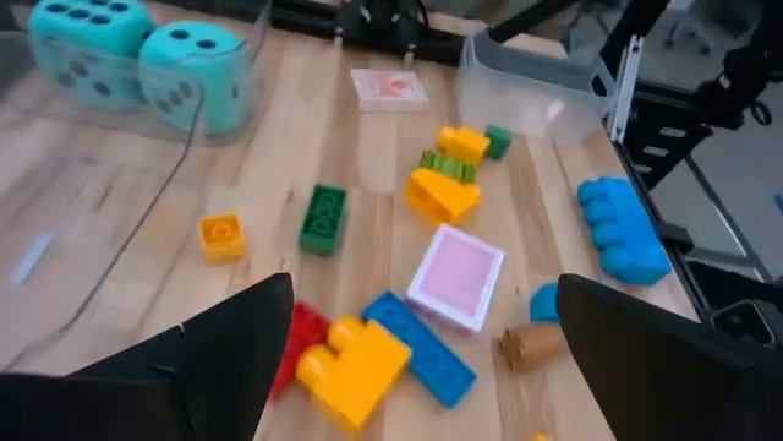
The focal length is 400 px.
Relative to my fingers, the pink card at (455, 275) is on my right.
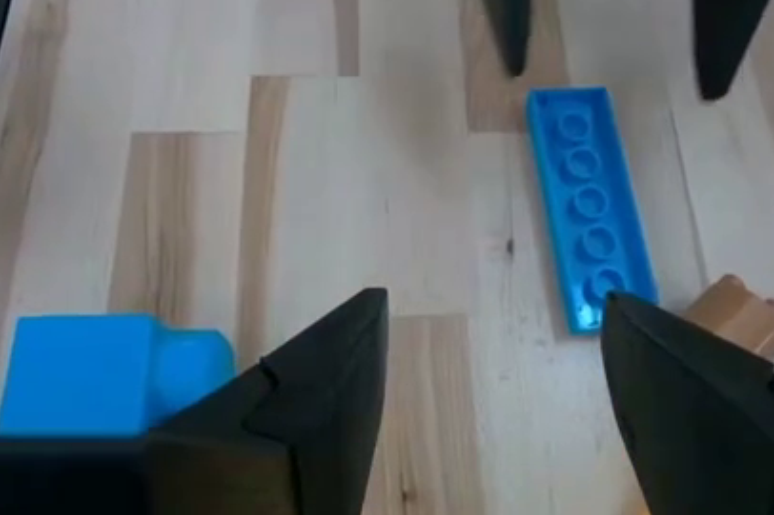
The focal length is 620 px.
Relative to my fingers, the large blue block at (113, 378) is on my left.
